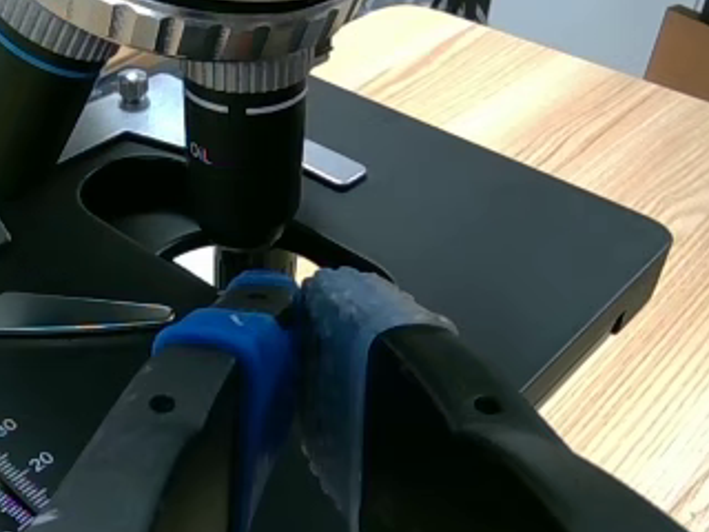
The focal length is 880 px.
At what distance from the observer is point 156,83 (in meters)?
0.226

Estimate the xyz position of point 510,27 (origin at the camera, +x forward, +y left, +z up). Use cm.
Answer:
(178.6, -29.6, 46.2)

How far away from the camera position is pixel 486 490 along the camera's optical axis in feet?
0.286

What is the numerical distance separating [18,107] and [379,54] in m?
0.558

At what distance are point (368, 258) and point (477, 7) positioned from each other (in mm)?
1754

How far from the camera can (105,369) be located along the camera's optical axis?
0.146 m

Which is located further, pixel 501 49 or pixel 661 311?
pixel 501 49

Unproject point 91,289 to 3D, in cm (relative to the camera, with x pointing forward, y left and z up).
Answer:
(16.1, 5.0, -0.4)

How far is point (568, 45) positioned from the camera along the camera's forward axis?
1.814 meters

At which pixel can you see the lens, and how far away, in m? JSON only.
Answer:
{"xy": [247, 151], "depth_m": 0.153}

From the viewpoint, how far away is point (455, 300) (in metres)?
0.169

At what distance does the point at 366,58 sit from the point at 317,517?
0.581m

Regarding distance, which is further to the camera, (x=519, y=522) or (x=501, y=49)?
(x=501, y=49)

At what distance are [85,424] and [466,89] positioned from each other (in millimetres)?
547

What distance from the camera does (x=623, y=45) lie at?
181.4 cm

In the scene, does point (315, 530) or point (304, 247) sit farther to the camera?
point (304, 247)

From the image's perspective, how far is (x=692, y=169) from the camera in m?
0.581

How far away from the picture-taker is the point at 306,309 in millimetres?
129
